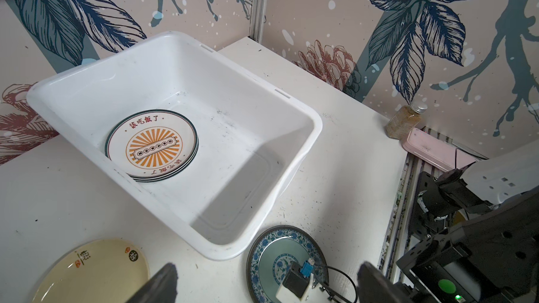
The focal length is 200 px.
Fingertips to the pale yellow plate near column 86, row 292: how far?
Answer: Looks like 38.1 centimetres.
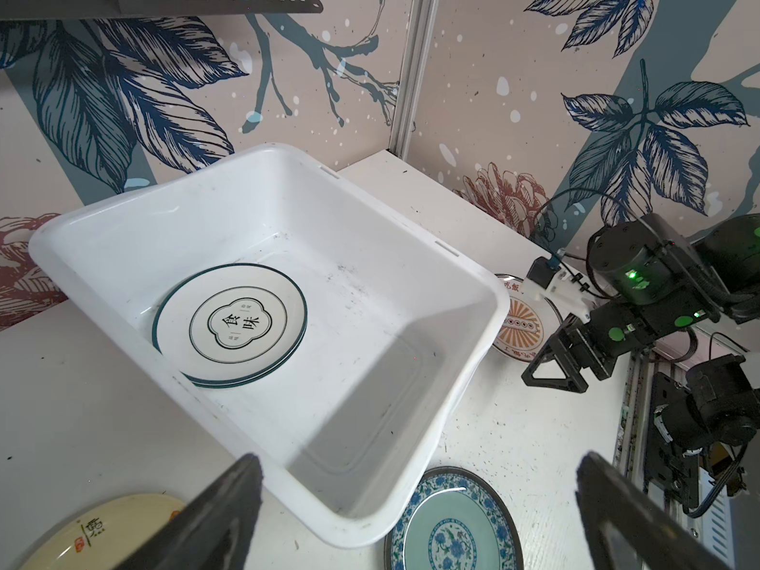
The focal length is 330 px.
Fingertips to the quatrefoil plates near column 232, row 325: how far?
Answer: Looks like 42.5 centimetres.
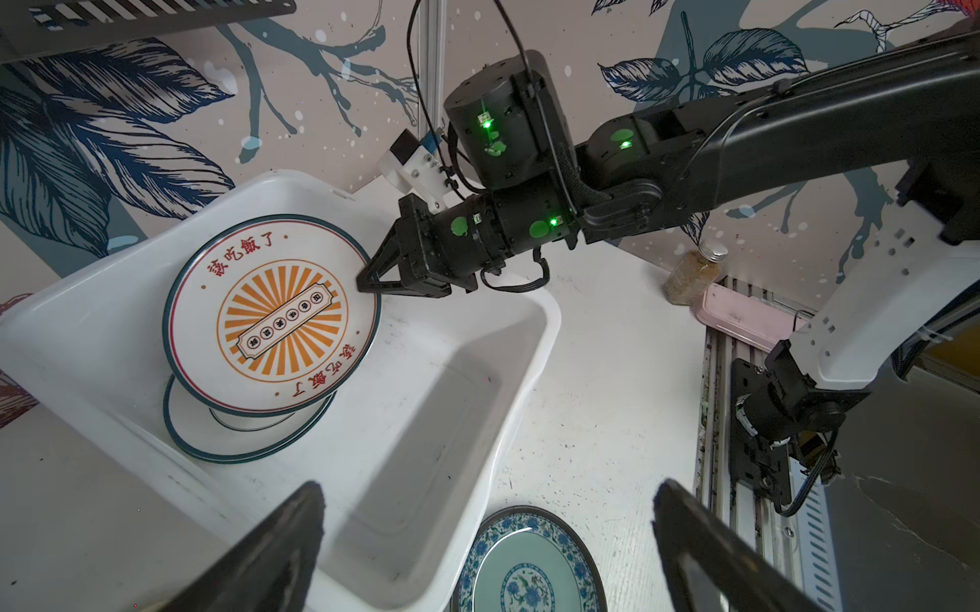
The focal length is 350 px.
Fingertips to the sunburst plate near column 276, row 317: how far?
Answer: Looks like 29.0 centimetres.
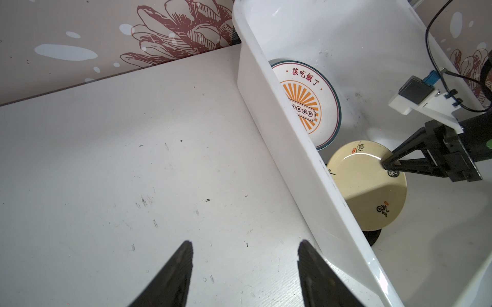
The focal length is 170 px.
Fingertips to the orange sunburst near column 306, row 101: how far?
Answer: Looks like 32.3 centimetres.
